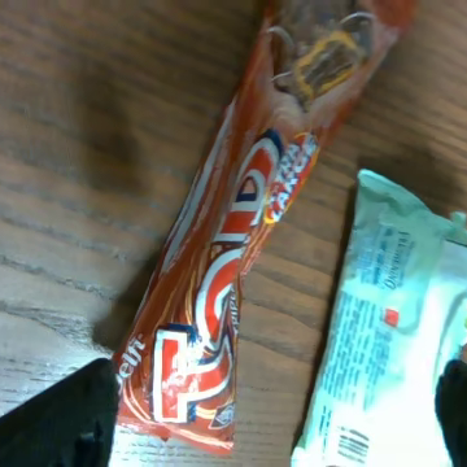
Sideways distance, fingertips to the green packet, in mm?

Right 50 mm

How far in front of the tool tip does the green packet sit along the gripper's pointing direction, ignoring sideways offset, in mm?

42 mm

